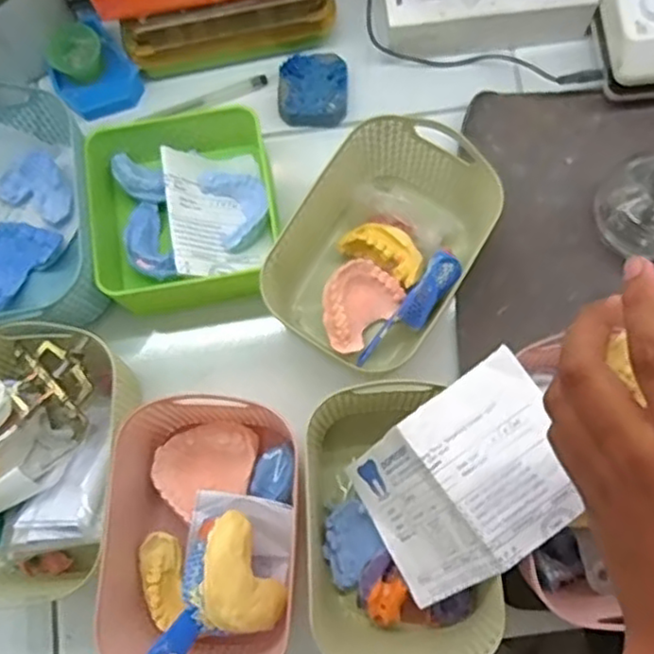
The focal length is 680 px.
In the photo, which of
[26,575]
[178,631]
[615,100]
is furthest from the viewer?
[615,100]

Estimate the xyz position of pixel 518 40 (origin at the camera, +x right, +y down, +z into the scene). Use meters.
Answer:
(0.161, -0.241, 0.575)

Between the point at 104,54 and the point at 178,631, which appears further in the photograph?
the point at 104,54

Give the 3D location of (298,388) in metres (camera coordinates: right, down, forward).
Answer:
(-0.022, 0.047, 0.515)

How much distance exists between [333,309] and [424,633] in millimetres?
229

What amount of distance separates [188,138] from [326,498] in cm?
29.4

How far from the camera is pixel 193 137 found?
0.53 m

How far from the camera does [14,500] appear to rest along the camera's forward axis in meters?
0.44

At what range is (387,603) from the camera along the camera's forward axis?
0.45 m

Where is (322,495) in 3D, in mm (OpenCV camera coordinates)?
(-3, 122, 493)

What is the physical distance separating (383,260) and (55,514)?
283mm

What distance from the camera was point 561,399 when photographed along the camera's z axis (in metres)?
0.30

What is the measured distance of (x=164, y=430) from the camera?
492mm

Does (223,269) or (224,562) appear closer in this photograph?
(224,562)

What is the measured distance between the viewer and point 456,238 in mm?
529

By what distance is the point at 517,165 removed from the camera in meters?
0.55

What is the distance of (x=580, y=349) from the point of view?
0.949 feet

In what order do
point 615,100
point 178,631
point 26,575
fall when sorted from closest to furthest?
point 178,631 → point 26,575 → point 615,100

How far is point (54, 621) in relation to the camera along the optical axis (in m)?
0.49

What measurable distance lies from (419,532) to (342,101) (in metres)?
0.34

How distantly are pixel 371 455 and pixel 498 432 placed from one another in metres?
0.09

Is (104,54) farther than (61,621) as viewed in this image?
Yes

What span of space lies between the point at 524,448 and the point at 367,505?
119mm
